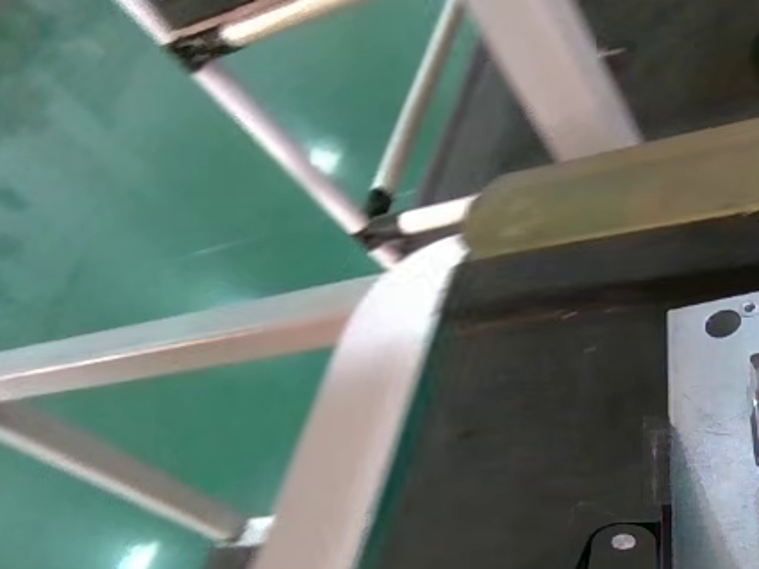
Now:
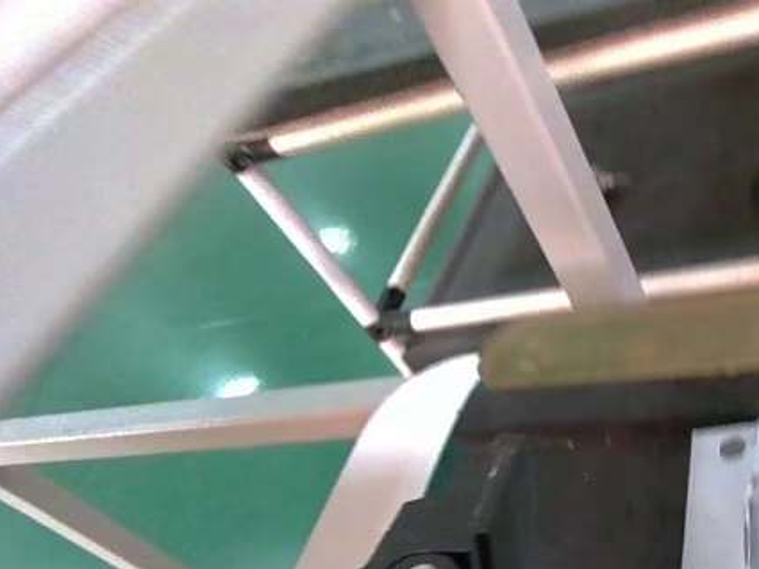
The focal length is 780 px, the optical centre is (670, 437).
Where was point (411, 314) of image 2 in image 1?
[400, 217]
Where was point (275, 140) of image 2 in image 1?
[228, 29]
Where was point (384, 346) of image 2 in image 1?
[375, 253]
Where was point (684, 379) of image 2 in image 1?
[695, 228]
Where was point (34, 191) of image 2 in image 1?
out of view
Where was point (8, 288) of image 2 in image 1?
out of view
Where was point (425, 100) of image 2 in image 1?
out of view
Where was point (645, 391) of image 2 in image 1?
[651, 247]
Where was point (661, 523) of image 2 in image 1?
hidden
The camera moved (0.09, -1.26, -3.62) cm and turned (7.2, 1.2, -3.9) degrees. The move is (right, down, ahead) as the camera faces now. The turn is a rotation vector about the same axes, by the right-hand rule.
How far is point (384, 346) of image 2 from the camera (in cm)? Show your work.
In image 1: (375, 253)
Lens distortion: small
Corrected for the turn = (375, 253) rotated by (-7.2, -1.2, 3.9) degrees = (373, 333)
Parallax in y = 333 - 346 = -13 px
Pixels from centre = 333 - 437 = -104 px
Depth = (focal length * move down - pixels from centre * move ahead) / parallax = (780 * (-1.26) - (-104) * (-3.62)) / (-13) = (-982.8 - 376.48) / (-13) = -1359.28 / (-13) = 104.6 cm
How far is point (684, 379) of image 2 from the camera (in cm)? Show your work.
In image 1: (695, 228)
Lens distortion: small
Corrected for the turn = (695, 228) rotated by (-7.2, -1.2, 3.9) degrees = (689, 332)
Parallax in y = 332 - 379 = -47 px
Pixels from centre = 332 - 437 = -105 px
Depth = (focal length * move down - pixels from centre * move ahead) / parallax = (780 * (-1.26) - (-105) * (-3.62)) / (-47) = (-982.8 - 380.1) / (-47) = -1362.9 / (-47) = 29.0 cm
